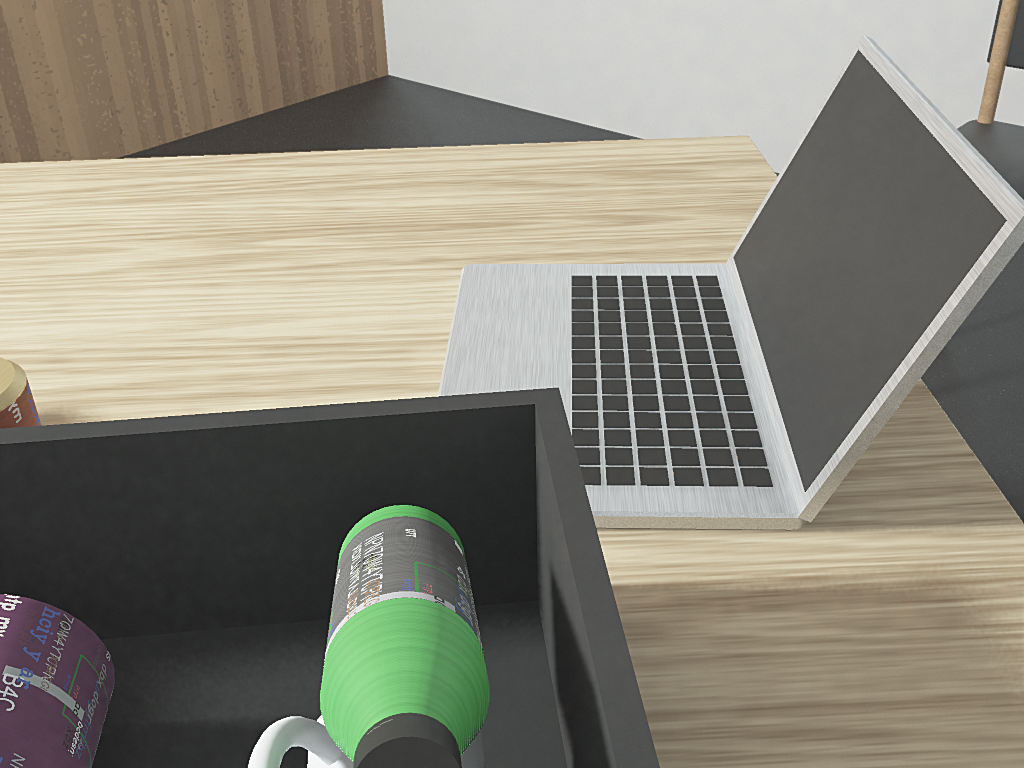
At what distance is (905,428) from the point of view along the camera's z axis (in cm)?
66.1

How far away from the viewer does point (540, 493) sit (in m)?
0.480

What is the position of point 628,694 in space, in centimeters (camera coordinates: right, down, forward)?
(3.6, 9.6, 33.2)

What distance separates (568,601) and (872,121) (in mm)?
419

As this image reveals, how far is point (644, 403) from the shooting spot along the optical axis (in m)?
0.668

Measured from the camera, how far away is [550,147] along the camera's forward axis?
110.6cm

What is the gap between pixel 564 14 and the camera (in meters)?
3.312

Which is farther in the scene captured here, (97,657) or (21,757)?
(97,657)

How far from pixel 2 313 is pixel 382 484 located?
1.566ft

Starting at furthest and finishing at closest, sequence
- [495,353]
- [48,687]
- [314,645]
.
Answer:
1. [495,353]
2. [314,645]
3. [48,687]

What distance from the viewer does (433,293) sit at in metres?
0.831

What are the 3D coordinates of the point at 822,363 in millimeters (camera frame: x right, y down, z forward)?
(178, -12, 613)

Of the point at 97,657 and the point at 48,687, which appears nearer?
the point at 48,687

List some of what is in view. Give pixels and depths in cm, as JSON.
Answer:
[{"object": "laptop", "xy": [762, 329], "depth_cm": 71.7}]

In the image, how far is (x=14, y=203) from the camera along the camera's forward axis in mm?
1008

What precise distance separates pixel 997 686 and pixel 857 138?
0.354 metres

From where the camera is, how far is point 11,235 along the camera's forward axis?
945 millimetres

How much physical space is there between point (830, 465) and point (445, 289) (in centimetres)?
37.0
